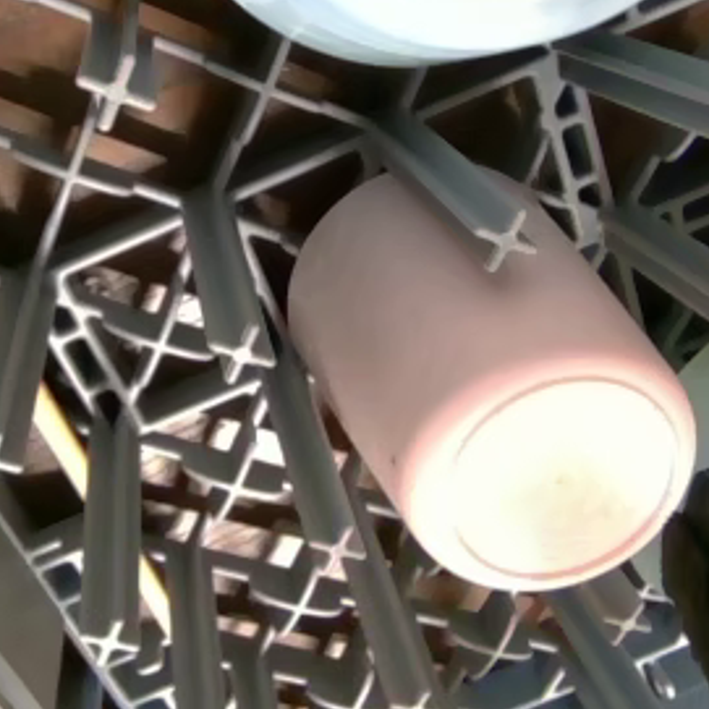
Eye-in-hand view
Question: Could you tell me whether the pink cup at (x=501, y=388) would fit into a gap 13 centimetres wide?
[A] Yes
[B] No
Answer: [A]

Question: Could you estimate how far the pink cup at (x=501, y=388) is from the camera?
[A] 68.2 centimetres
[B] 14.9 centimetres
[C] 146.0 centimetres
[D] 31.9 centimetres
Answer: [B]

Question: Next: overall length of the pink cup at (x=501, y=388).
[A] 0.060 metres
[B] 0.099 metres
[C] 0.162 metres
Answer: [B]

